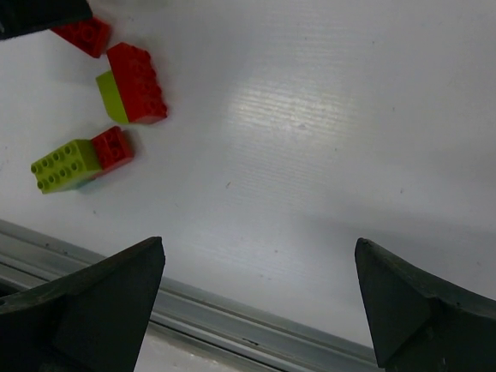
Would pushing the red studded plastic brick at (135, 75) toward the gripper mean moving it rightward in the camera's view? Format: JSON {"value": "yes"}
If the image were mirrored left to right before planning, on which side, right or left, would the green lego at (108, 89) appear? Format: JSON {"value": "right"}
